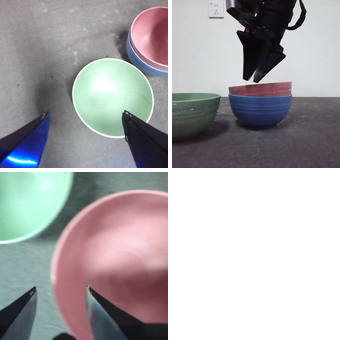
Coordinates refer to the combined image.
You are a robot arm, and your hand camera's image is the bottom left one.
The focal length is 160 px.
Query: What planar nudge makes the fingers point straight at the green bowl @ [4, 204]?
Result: 83 millimeters to the left; 59 millimeters up
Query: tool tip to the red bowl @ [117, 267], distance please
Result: 116 millimeters
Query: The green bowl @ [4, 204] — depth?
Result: 238 millimeters
